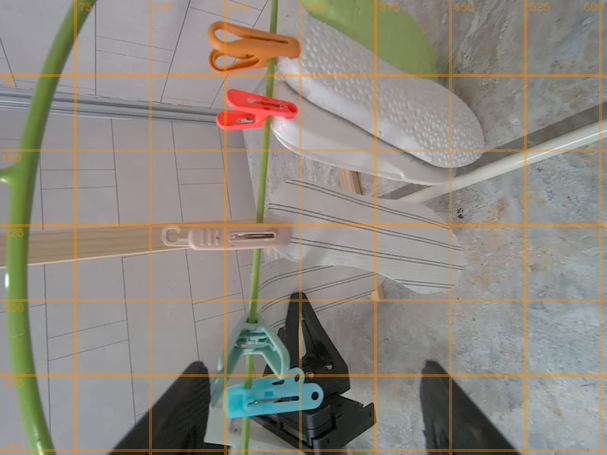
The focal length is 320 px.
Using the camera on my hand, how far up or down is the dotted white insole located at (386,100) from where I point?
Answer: 0.040 m up
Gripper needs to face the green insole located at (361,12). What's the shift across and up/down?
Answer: 0.040 m right, 0.097 m up
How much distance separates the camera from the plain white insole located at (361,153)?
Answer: About 0.242 m
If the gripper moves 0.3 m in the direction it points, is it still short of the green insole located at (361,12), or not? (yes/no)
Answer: No
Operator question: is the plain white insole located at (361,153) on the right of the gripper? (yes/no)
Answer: Yes
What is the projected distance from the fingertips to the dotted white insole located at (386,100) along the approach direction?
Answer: About 0.181 m
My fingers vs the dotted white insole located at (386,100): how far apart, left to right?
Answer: 0.056 m right
